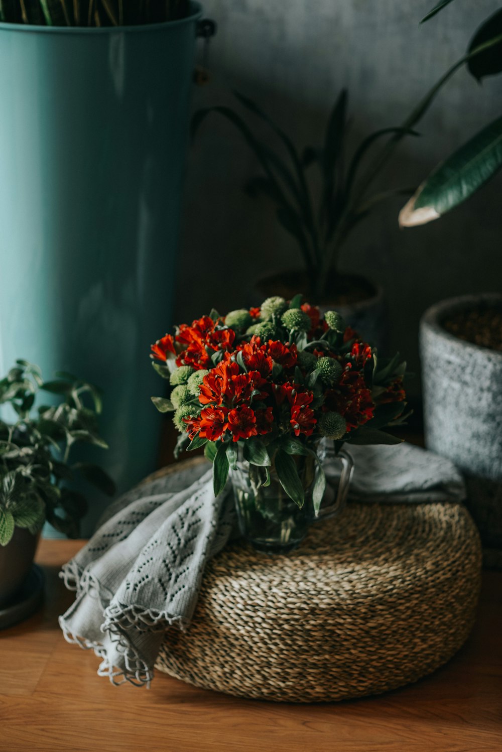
Prompt: What depth does the camera see the green leaf at (x=334, y=147) at? Answer in centimeters.
Response: 238 cm

Prompt: What depth does the camera see the gray knitted blanket at (x=182, y=543) at? Answer in centimeters.
Response: 188 cm

Prompt: What depth does the camera see the spot at (x=158, y=251) at? Answer in centimeters.
Response: 219 cm

Prompt: What depth does the camera see the glass vase at (x=278, y=507) at? Answer in centimeters.
Response: 186 cm

